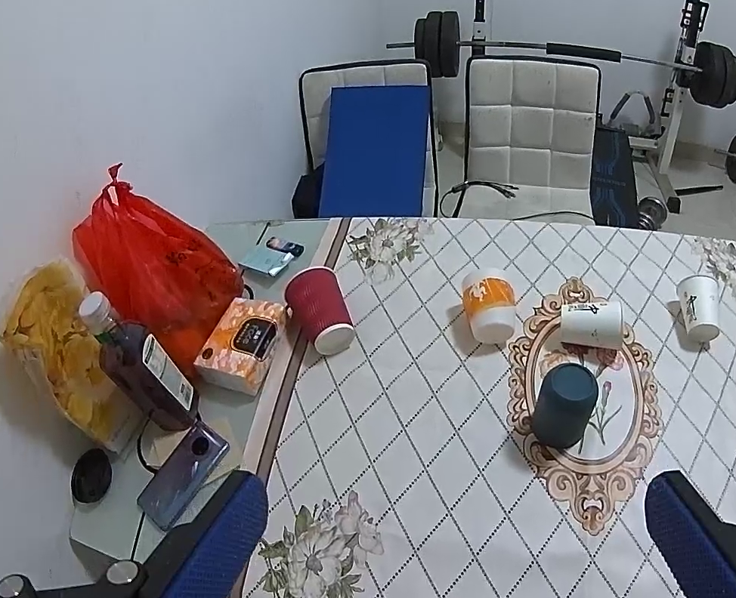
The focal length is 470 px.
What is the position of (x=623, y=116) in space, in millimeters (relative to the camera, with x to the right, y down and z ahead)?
(1310, -1015, 2078)

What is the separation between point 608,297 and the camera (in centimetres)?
67.0

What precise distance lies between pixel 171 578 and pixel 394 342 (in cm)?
61.7

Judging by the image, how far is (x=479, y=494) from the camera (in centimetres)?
50.5

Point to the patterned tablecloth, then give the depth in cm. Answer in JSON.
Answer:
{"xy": [421, 467], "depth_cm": 54.3}

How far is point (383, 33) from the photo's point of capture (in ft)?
6.82

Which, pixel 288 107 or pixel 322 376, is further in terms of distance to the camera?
pixel 288 107

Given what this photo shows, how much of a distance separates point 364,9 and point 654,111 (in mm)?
1539

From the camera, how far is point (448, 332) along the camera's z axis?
0.68m

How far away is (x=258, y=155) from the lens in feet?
3.85

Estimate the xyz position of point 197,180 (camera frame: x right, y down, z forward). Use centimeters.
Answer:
(-37.2, -25.5, 93.6)

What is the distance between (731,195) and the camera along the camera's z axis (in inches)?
75.37

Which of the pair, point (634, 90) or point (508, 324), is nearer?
point (508, 324)

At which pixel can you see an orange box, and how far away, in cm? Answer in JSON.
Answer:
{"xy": [241, 344], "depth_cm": 66.0}

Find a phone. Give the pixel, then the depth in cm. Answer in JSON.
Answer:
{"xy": [183, 475], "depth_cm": 58.2}

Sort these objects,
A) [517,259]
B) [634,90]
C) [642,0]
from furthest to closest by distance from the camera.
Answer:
[634,90] > [642,0] > [517,259]

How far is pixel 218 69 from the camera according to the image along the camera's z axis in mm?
924

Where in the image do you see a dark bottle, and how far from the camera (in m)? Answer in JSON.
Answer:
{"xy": [141, 369], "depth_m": 0.542}

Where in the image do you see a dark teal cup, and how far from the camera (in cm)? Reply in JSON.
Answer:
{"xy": [566, 405], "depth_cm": 46.0}

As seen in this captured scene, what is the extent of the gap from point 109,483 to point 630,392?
0.78 meters

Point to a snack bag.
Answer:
[51,346]

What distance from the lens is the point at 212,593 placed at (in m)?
0.08

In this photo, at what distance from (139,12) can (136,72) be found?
0.12m
